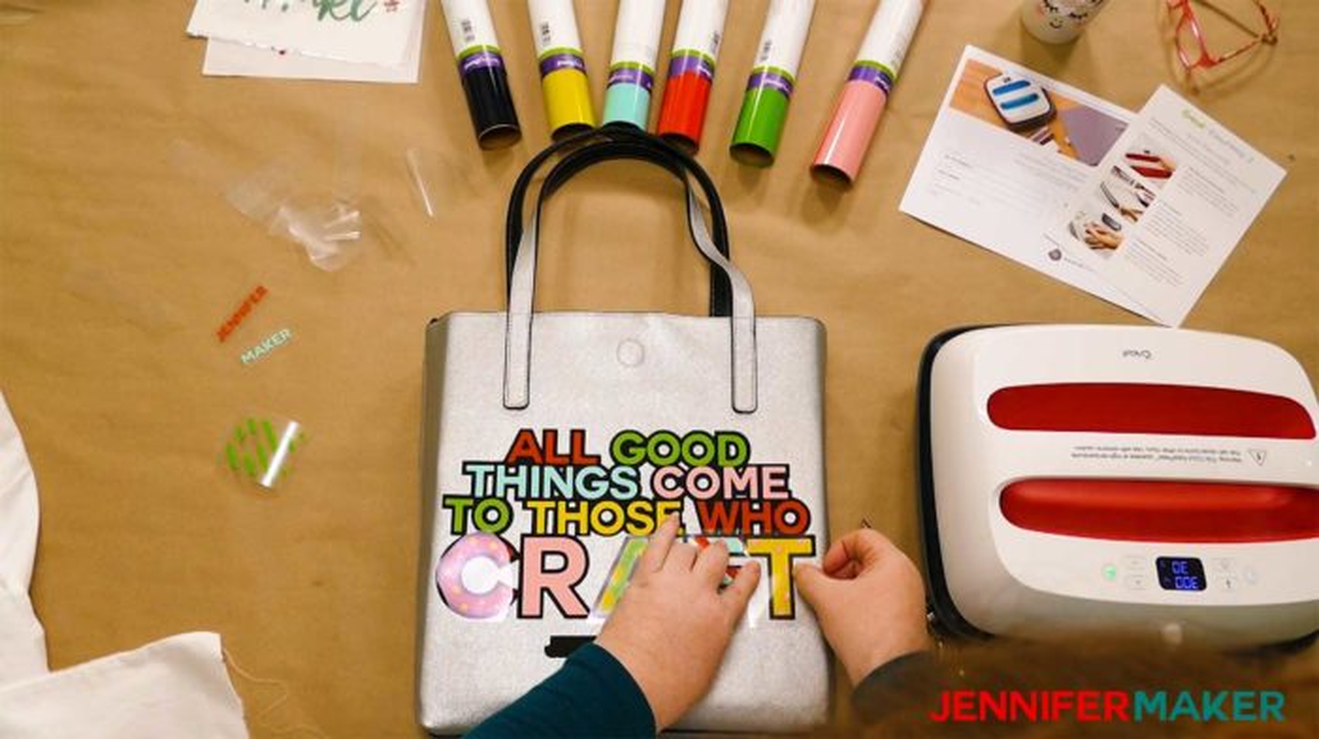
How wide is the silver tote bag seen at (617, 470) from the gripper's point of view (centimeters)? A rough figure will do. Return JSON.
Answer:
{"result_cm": 34}
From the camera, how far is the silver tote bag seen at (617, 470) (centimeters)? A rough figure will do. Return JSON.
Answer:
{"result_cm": 117}
